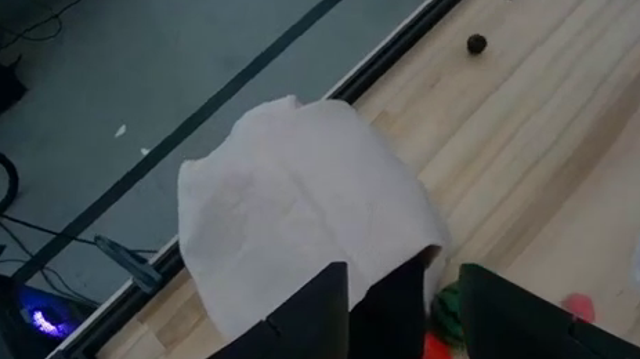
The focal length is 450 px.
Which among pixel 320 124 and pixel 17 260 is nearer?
pixel 320 124

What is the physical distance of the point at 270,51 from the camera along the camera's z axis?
184.2 cm

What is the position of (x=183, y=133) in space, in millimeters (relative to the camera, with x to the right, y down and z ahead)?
(-502, -169, 1734)

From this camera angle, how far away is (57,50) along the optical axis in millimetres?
2139

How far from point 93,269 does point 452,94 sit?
138.7 cm

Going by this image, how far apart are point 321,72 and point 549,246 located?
54.92 inches

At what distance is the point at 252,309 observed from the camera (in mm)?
301

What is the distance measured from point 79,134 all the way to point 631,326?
1.934 meters

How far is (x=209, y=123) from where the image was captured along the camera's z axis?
172.8cm

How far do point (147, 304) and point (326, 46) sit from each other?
1456 mm

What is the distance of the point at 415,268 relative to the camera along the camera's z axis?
10.15 inches

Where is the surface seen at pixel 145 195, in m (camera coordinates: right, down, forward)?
(-0.603, 0.058, 1.628)

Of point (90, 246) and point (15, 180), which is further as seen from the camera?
point (15, 180)

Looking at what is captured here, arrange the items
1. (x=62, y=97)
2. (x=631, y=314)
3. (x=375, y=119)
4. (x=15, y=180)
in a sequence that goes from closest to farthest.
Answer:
(x=631, y=314), (x=375, y=119), (x=15, y=180), (x=62, y=97)

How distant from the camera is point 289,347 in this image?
65mm

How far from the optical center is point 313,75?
1.724m

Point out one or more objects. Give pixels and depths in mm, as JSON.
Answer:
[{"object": "bag", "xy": [302, 207], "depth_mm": 286}]

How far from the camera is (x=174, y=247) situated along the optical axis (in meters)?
0.513
